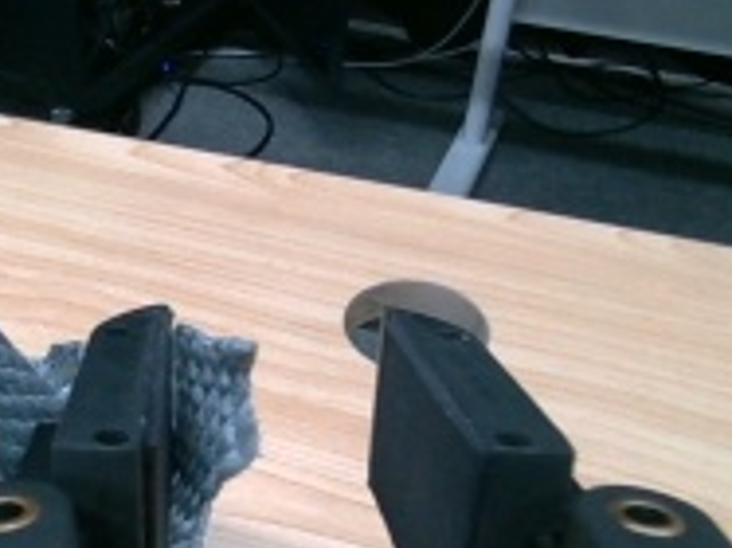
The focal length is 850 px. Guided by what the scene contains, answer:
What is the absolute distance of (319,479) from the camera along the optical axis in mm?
249

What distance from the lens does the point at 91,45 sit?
1.524 metres

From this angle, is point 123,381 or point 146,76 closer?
point 123,381

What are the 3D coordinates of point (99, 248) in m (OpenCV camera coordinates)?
(-0.105, -0.011, 0.327)

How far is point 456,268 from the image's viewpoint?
1.101ft

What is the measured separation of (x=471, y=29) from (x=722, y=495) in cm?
173.2

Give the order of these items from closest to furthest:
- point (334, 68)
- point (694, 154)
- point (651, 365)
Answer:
point (651, 365) < point (334, 68) < point (694, 154)

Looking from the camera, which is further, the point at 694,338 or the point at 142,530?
the point at 694,338

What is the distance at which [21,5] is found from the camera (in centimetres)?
142.4

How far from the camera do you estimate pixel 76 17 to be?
142.8 centimetres

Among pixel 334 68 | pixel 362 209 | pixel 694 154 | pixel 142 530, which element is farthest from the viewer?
pixel 694 154

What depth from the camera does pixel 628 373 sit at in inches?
11.73

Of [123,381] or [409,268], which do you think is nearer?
[123,381]

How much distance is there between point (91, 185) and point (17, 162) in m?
0.042

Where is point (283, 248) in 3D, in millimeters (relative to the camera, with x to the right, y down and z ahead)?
(-33, -10, 336)

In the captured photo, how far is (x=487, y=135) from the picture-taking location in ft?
5.409

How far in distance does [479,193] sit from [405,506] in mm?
1479

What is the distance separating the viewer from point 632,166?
1657mm

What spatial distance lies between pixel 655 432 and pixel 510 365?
48mm

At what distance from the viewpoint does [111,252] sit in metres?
0.326

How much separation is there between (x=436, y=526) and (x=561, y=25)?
59.94 inches

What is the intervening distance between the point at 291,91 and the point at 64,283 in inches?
61.15

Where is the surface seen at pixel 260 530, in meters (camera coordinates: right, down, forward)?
(-0.030, 0.072, 0.232)
